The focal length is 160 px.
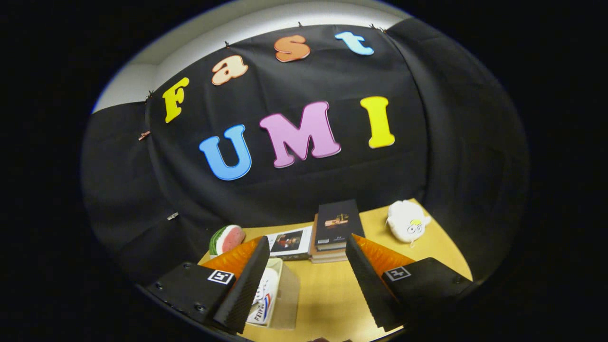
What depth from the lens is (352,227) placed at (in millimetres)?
514

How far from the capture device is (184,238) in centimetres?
83.5

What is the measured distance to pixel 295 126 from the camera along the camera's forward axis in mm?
750

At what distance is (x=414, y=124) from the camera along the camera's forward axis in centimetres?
72.4

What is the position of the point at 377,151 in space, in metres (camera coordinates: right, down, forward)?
(0.379, -0.160, 0.788)

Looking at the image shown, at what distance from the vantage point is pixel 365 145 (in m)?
0.777

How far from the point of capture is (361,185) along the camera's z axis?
856mm

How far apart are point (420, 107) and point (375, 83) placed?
333 millimetres

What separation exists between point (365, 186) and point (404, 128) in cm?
46.1

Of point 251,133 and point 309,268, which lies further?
point 251,133

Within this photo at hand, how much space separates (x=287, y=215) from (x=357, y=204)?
1.457ft

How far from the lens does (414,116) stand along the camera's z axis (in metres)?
0.706

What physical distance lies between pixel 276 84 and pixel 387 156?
0.756 m

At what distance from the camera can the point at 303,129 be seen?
2.473 ft

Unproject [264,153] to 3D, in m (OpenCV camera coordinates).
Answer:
(-0.234, -0.148, 0.805)

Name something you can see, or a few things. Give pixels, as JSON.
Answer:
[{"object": "tabletop", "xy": [332, 295]}]

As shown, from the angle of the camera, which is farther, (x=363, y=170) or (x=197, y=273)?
(x=363, y=170)

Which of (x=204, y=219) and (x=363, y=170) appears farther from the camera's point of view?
(x=204, y=219)
